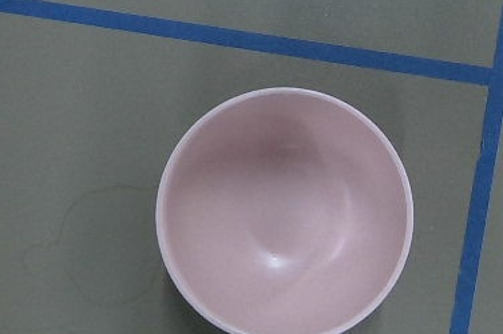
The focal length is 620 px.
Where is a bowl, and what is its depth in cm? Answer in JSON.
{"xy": [284, 215], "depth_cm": 34.8}
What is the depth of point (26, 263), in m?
0.358
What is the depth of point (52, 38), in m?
0.360
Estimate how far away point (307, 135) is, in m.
0.331
